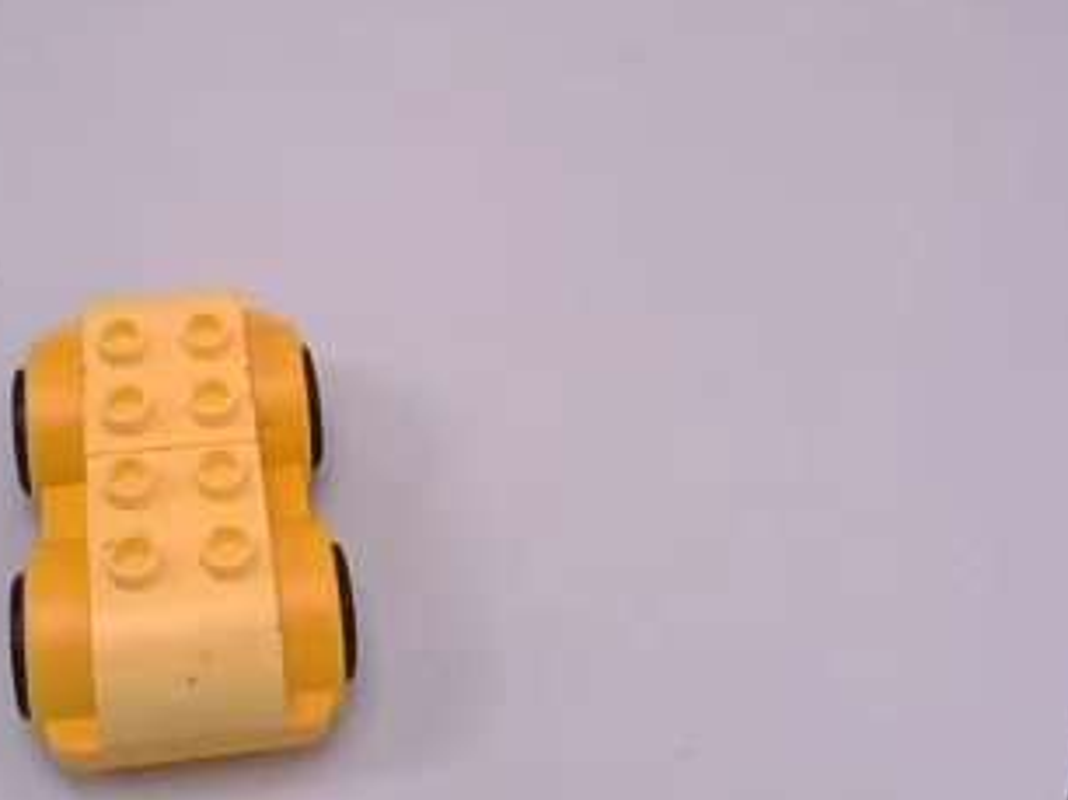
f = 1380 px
What distance separates the yellow car from the camera? No need to be exact.
Roughly 23 centimeters.

Is the yellow car small enough across to fit a 7 centimeters opening?
Yep.

What would the yellow car measure tip to tip? No need to be exact.
Roughly 9 centimeters.

